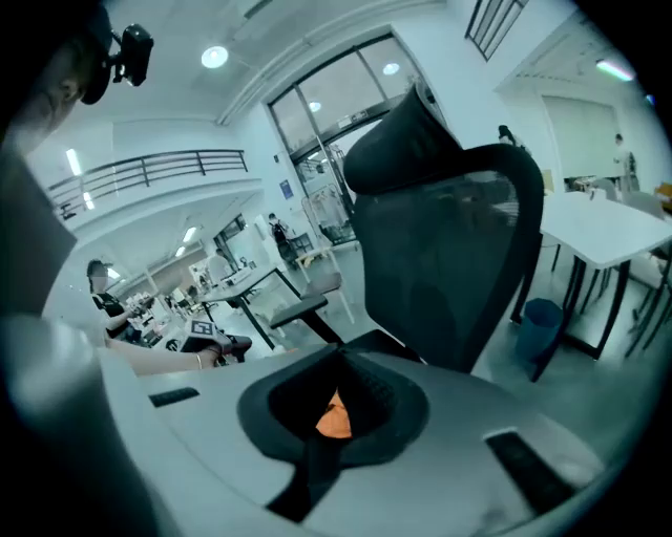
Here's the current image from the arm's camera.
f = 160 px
**Given the spot at pixel column 440, row 250 and the spot at pixel column 252, row 327, return the one closer to the camera. Tell me briefly.**
The spot at pixel column 440, row 250, I think.

**What distance separates the spot at pixel column 339, row 250 from the camera? Roughly is fine. Tell me briefly.**
Depth: 4.0 m.

**So how far away from us is the spot at pixel column 249, row 157 in this picture? Roughly is fine. Tell me briefly.**
About 3.6 m.

**Depth reading at the spot at pixel column 234, row 334? Roughly is fine. Tell me briefly.**
About 2.0 m from the camera.

**Camera distance of the spot at pixel column 351, row 172? Roughly is fine. Tell me briefly.**
About 0.4 m.

**Please report the distance between the lens and the spot at pixel column 452, row 353. Roughly is fine. Tell me briefly.**
Depth: 0.3 m.

